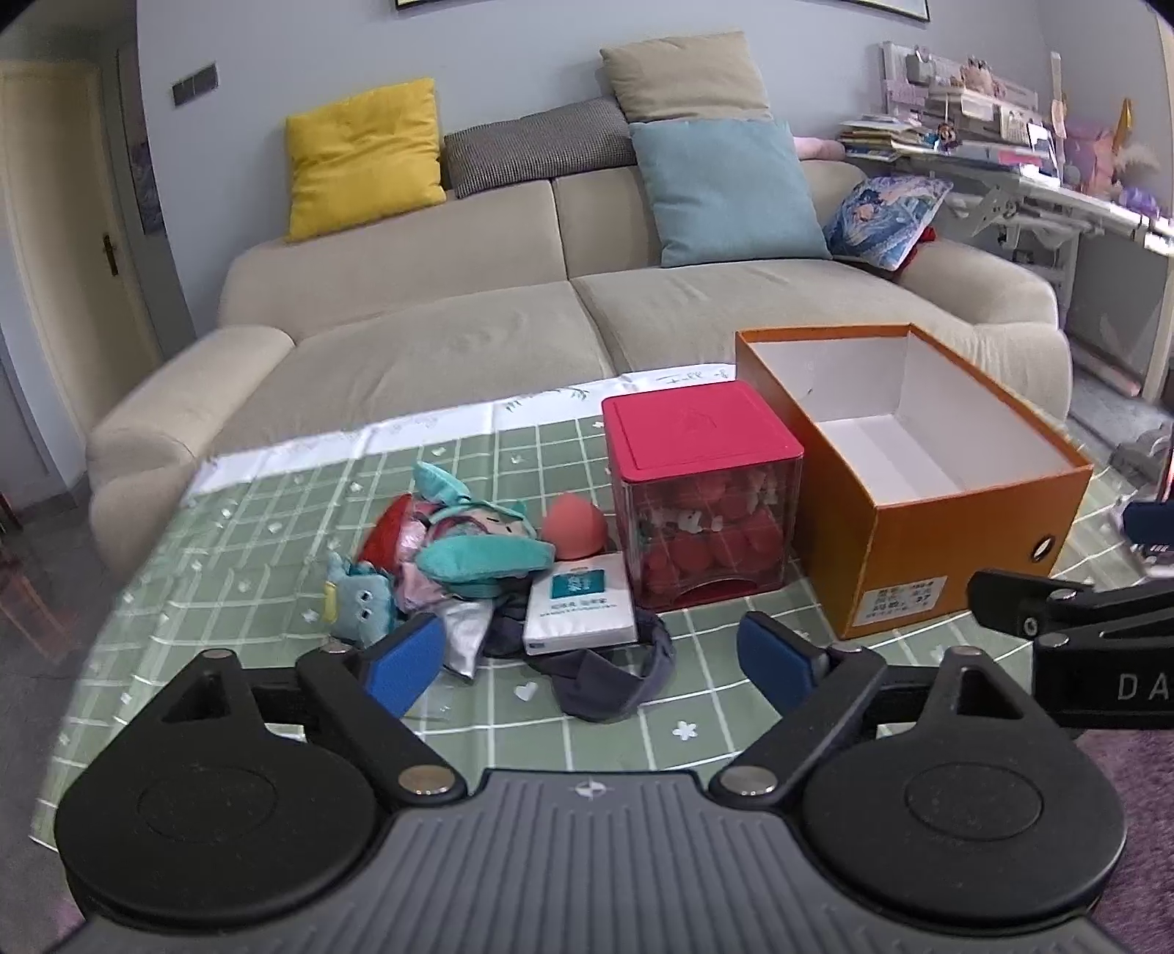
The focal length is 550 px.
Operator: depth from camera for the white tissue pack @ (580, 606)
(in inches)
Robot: The depth is 14.2 in.
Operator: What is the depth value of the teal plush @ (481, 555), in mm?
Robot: I'd say 385 mm.
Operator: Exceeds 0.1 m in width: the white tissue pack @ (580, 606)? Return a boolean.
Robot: false
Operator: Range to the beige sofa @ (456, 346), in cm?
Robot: Depth: 87.6 cm.
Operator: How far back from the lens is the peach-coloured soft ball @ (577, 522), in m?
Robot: Roughly 0.413 m from the viewpoint.
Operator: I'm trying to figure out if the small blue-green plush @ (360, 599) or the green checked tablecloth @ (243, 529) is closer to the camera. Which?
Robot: The small blue-green plush sits closer.
